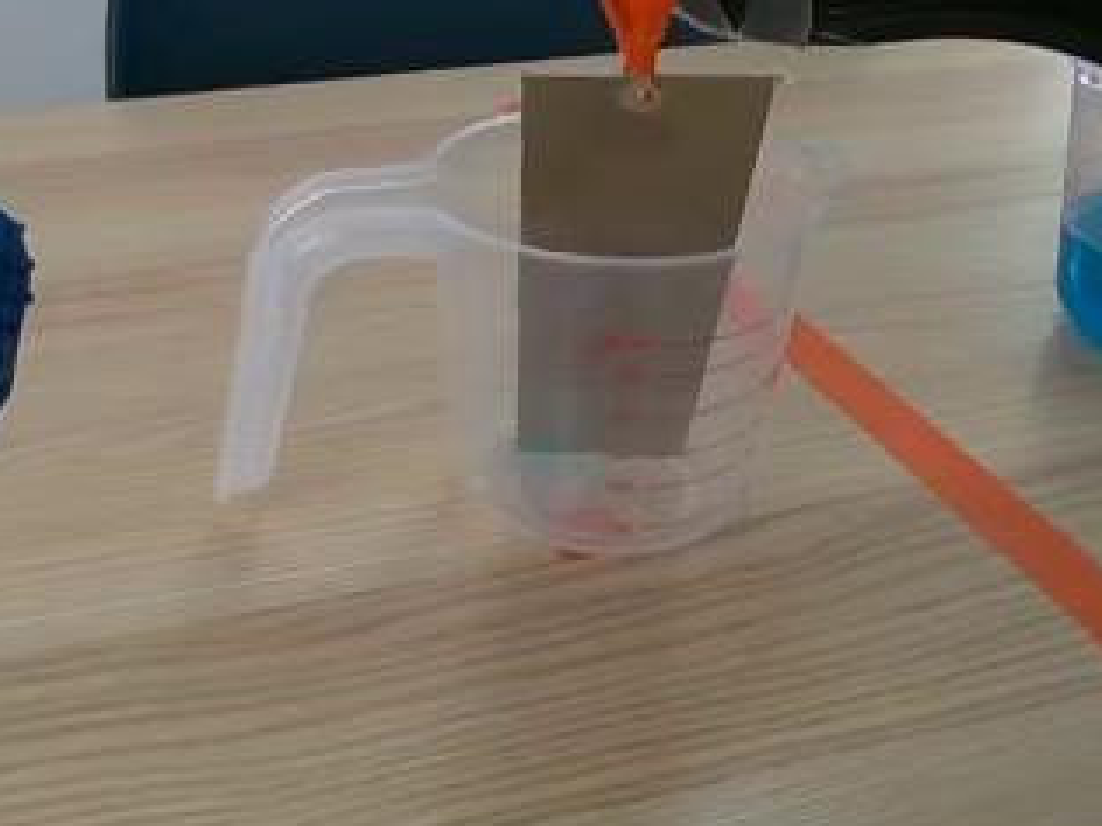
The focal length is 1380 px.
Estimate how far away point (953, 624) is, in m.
0.308
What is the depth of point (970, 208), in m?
0.534
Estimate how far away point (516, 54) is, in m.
0.792
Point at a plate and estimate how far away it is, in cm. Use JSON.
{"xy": [641, 236], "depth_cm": 29.2}
